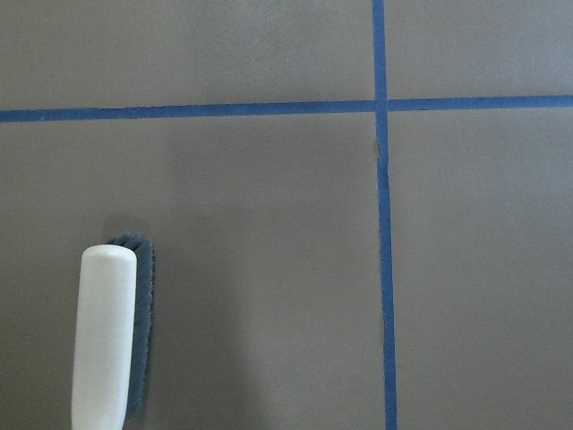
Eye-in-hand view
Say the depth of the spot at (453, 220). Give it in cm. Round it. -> 36
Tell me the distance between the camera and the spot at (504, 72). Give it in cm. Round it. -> 36
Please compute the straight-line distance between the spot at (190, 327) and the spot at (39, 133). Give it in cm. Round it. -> 21
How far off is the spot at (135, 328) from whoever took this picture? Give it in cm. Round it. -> 34
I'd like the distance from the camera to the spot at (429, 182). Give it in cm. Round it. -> 36
